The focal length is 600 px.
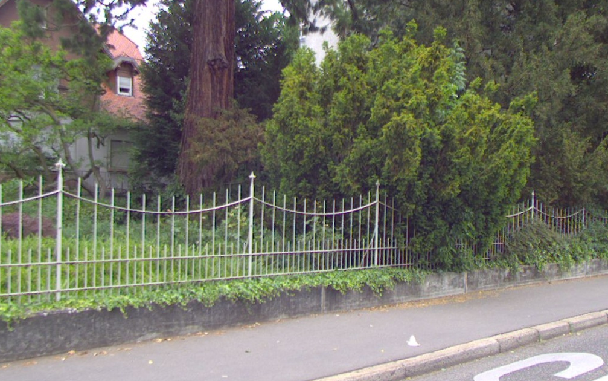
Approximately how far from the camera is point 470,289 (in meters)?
9.77

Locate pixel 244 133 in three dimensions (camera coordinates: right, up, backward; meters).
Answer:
(-1.49, 1.36, -14.90)

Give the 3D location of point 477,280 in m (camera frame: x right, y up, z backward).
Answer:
(2.84, -1.42, -9.89)

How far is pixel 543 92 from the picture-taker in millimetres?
11573

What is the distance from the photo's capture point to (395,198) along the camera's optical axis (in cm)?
901

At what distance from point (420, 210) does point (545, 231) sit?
3930mm

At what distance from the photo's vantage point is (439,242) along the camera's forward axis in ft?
30.8

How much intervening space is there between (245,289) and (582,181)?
829 centimetres

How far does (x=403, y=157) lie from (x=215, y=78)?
1148 centimetres

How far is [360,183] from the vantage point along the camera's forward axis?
29.4 feet

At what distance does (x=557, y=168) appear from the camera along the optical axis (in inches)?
465

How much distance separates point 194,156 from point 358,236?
6.34m

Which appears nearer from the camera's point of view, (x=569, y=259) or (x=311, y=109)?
(x=311, y=109)

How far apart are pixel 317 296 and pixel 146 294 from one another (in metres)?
2.32

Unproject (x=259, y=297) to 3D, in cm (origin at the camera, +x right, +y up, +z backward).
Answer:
(-51, -117, -678)

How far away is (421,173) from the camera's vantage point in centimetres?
883

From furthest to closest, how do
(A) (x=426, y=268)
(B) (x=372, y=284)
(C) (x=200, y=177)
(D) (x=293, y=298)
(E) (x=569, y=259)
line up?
1. (C) (x=200, y=177)
2. (E) (x=569, y=259)
3. (A) (x=426, y=268)
4. (B) (x=372, y=284)
5. (D) (x=293, y=298)

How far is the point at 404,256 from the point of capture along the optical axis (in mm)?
9308

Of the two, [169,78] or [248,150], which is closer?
[248,150]

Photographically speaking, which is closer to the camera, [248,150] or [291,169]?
[291,169]

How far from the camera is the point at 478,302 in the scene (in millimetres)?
8804

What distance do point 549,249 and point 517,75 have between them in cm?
355

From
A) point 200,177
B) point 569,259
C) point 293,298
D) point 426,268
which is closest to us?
point 293,298
